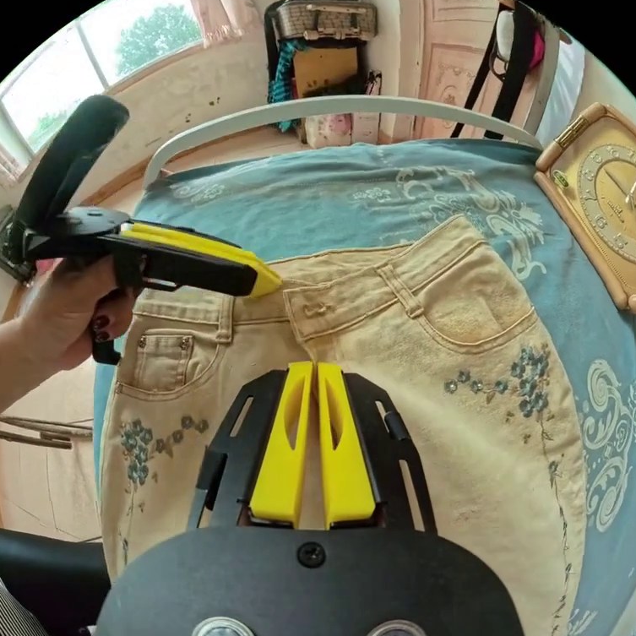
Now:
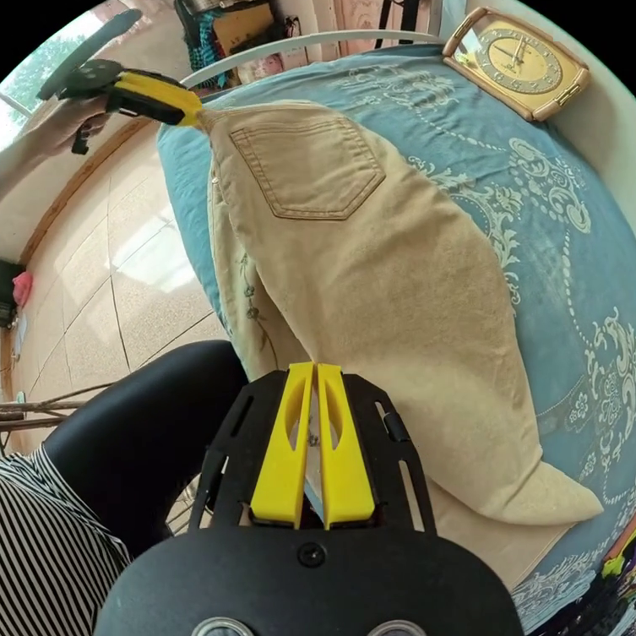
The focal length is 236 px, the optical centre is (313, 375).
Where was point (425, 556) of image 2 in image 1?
on the gripper
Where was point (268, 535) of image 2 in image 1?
on the gripper
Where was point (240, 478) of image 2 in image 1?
on the gripper
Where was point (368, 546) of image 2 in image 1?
on the gripper
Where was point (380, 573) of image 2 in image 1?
on the gripper
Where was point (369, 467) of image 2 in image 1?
on the gripper
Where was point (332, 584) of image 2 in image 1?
on the gripper
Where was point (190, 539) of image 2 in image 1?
on the gripper
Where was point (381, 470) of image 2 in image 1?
on the gripper
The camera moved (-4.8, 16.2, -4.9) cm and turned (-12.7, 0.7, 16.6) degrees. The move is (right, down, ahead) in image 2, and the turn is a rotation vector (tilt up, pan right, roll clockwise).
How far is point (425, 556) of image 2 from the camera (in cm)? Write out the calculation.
Same point in image 1: it moves with the camera, so can't triangulate
Estimated depth ≈ 4.3 cm
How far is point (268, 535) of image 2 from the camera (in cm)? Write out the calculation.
Same point in image 1: it moves with the camera, so can't triangulate
Estimated depth ≈ 4.8 cm
